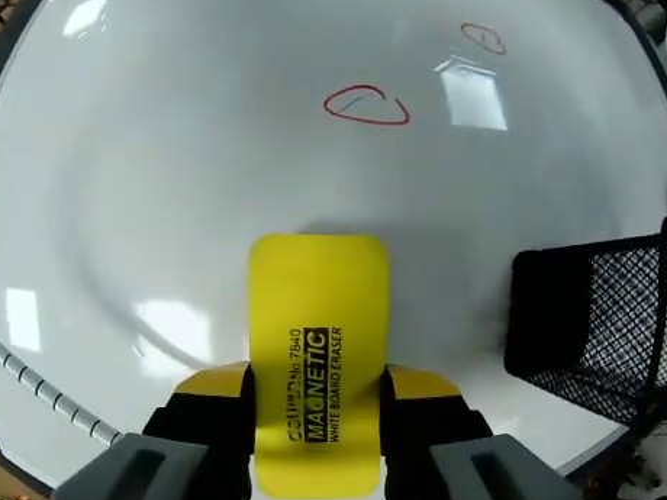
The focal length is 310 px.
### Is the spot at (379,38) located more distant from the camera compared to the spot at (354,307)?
yes

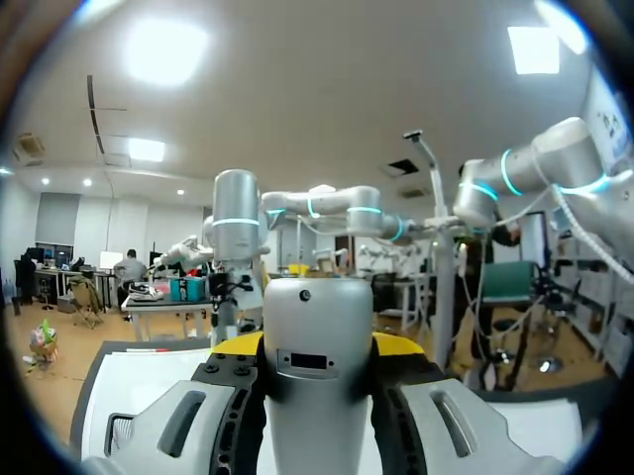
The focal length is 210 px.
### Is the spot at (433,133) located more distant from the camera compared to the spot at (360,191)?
yes

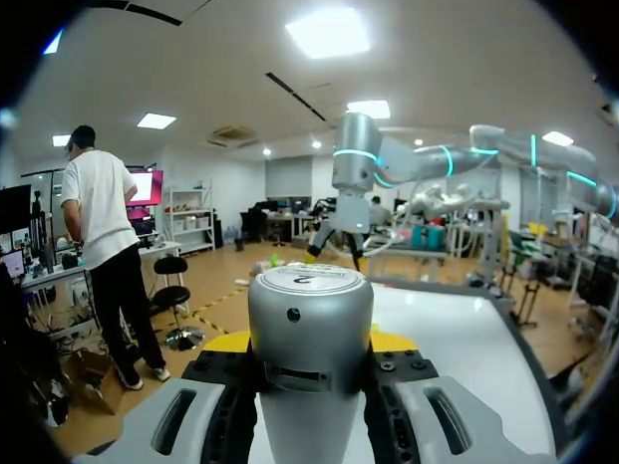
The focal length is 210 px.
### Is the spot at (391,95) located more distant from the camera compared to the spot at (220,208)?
no

